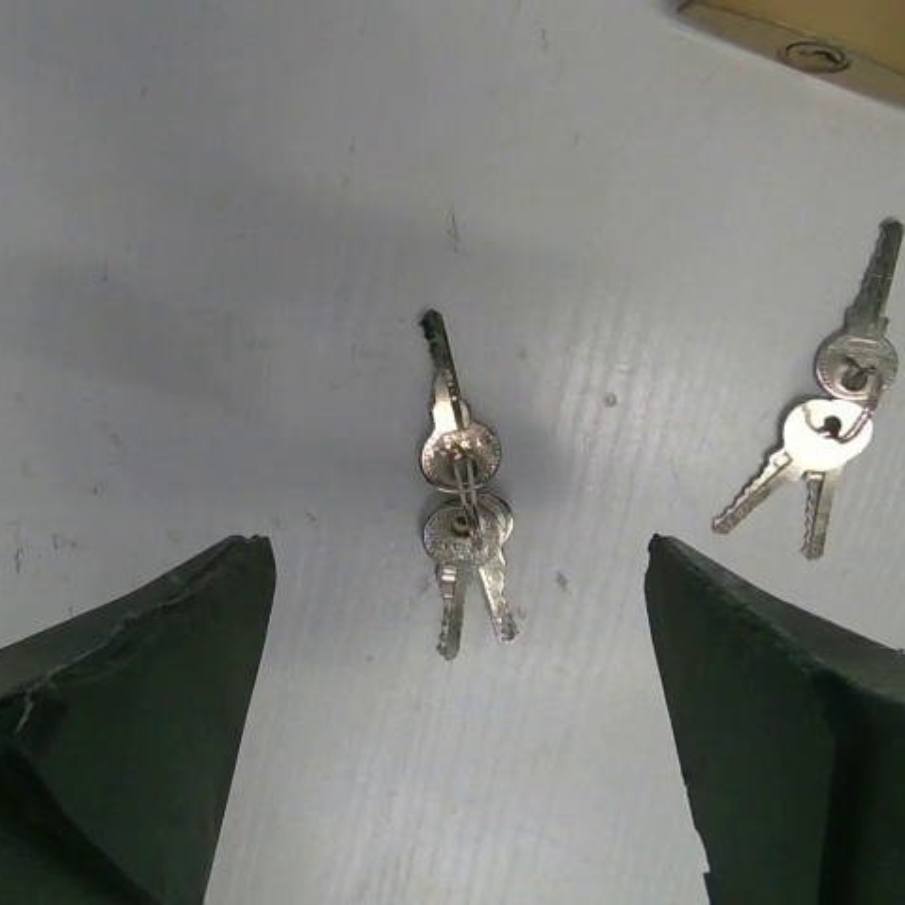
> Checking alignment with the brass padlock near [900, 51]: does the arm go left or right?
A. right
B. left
A. right
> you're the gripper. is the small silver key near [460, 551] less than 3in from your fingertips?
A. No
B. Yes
B. Yes
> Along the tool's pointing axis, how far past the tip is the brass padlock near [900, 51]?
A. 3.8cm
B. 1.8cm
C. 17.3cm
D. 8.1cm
D. 8.1cm
